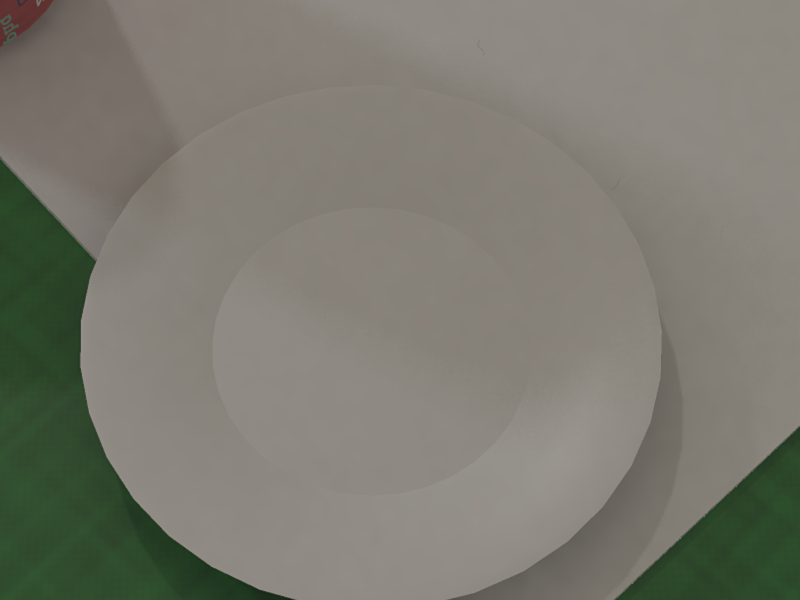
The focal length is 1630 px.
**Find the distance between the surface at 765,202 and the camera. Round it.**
around 49 centimetres

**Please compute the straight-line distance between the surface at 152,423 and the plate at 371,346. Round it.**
around 7 centimetres

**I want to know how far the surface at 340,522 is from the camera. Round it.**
around 43 centimetres

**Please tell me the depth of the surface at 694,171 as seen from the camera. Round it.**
around 49 centimetres

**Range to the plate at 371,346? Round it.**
around 46 centimetres

